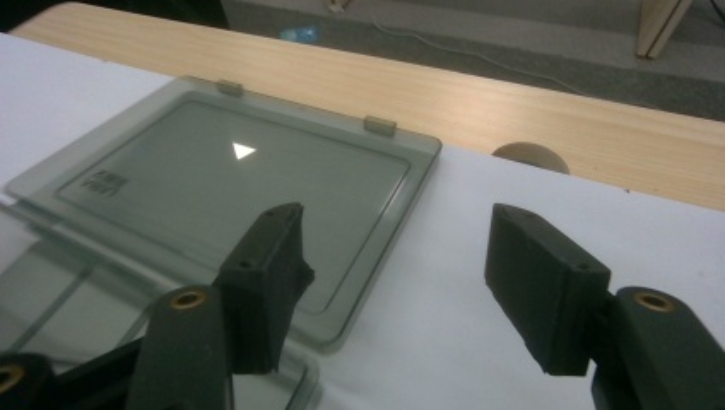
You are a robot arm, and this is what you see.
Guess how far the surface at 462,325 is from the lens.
Somewhere near 168 millimeters.
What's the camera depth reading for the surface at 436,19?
Around 1520 millimeters.
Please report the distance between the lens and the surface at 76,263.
It's 200 millimeters away.
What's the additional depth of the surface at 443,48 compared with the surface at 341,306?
About 1230 millimeters.
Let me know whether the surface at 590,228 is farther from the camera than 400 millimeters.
Nope.
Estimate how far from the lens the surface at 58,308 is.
The surface at 58,308 sits about 187 millimeters away.
